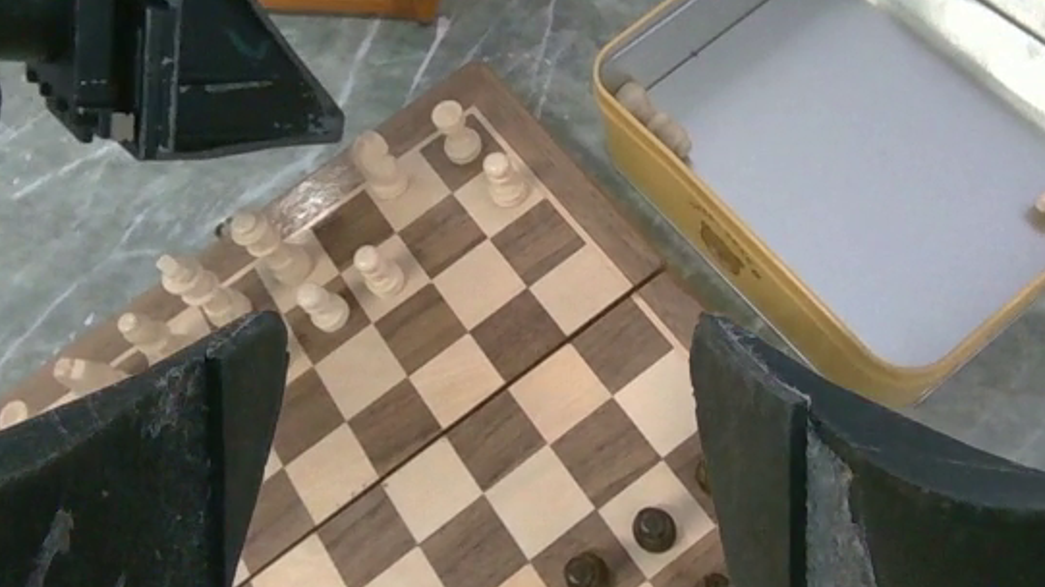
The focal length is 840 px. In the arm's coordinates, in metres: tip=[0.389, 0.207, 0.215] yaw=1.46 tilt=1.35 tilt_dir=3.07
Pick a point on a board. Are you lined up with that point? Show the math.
Board: at (524, 493)
Spot straight below the gripper: (598, 505)
Error right in the picture ~ -0.028 m
Error up in the picture ~ 0.006 m
Picture right, in the arm's axes = (cos(yaw), sin(yaw)) = (cos(1.46), sin(1.46)) = (0.111, 0.994)
Picture up, in the arm's axes = (-sin(yaw), cos(yaw)) = (-0.994, 0.111)
Move = error right * picture right + error up * picture up = -0.028 * (0.111, 0.994) + 0.006 * (-0.994, 0.111) = (-0.009, -0.027) m
New position = tip + move = (0.389, 0.207) + (-0.009, -0.027) = (0.380, 0.180) m
Length of the move = sqrt((-0.009)**2 + (-0.027)**2) = 0.028 m
Lined up (within 0.02 m)? 0.028 >= 0.02, so no
